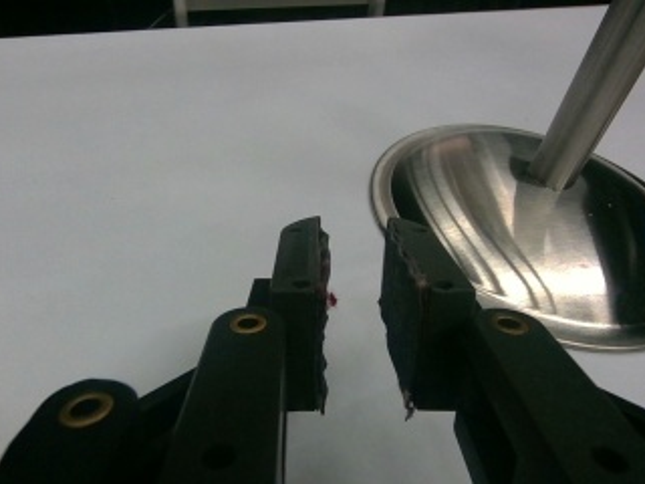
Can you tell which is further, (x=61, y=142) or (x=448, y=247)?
(x=61, y=142)

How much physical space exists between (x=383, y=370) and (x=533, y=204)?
0.351 ft

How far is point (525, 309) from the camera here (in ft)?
0.516

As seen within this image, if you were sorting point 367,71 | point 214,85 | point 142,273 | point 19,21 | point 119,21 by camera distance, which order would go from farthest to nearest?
point 119,21
point 19,21
point 367,71
point 214,85
point 142,273

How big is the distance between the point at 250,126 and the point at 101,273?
0.386ft

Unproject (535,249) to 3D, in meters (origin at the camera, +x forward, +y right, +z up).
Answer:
(0.178, 0.086, -0.003)

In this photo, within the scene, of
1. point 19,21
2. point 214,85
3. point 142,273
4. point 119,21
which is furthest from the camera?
point 119,21

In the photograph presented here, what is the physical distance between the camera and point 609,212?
0.196m

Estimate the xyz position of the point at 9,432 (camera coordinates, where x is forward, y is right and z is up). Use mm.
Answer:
(113, -83, -51)

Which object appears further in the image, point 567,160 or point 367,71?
point 367,71

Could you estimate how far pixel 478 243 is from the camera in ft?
0.590

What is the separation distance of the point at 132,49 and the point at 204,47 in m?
0.048

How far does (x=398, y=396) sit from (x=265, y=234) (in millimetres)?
81

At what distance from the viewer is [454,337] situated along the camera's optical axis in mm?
76

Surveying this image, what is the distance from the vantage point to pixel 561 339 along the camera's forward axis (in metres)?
0.150

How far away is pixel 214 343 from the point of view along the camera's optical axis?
2.62 inches

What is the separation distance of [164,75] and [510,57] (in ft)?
0.854

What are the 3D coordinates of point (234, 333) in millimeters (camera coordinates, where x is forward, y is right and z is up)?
(69, -14, -14)

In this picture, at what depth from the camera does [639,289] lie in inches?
6.68

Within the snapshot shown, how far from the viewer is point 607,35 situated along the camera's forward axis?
0.491 feet

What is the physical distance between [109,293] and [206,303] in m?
0.034

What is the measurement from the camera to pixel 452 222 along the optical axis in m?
0.188

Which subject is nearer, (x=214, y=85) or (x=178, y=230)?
(x=178, y=230)
